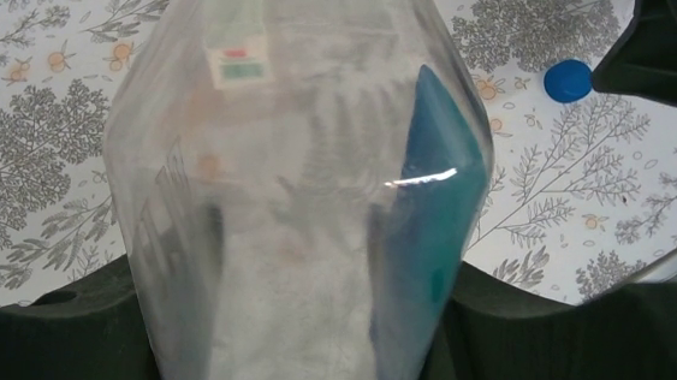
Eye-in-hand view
The blue cap seen at [568, 79], as compared with the bottle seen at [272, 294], is found further to the right in the image.
Camera depth of the bottle relative to the blue cap seen at [568, 79]: closer.
For the bottle versus the blue cap seen at [568, 79] in the camera frame, the vertical direction is down.
